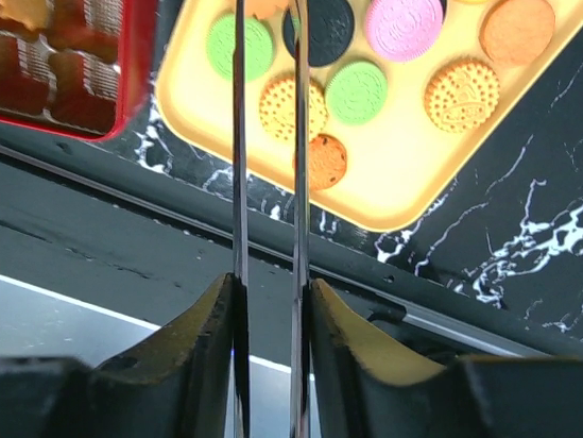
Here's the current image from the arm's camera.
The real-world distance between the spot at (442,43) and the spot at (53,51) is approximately 23.8cm.
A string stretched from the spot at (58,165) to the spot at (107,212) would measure 5.6cm.
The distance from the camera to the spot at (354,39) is 27.4cm.
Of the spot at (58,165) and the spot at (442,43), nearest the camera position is the spot at (442,43).
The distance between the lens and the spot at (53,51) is 23.1cm.
